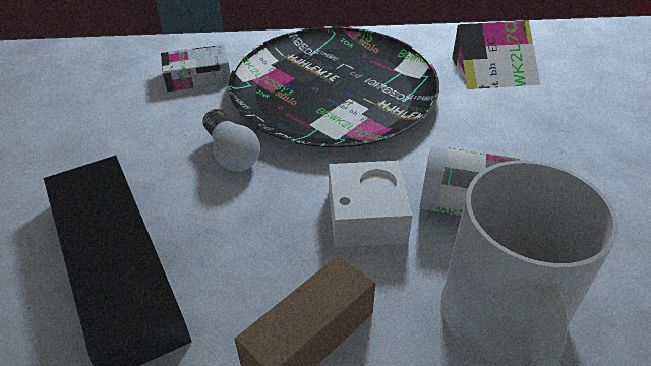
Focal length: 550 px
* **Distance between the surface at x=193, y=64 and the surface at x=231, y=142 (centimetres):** 16.8
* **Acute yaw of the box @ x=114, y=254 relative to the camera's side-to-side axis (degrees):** 61
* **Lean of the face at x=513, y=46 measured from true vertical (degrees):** 57
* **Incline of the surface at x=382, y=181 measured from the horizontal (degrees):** 0
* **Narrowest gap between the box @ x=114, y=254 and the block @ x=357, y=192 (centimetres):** 13.6
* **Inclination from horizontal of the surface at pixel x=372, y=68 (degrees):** 0
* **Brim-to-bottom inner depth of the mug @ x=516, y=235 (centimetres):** 10.6
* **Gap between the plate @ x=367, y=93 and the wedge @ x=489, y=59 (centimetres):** 3.7
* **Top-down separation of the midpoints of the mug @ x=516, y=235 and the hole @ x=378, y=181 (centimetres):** 13.9
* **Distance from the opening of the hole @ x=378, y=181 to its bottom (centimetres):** 0.5
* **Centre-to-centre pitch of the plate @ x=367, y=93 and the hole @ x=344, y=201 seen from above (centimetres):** 20.8
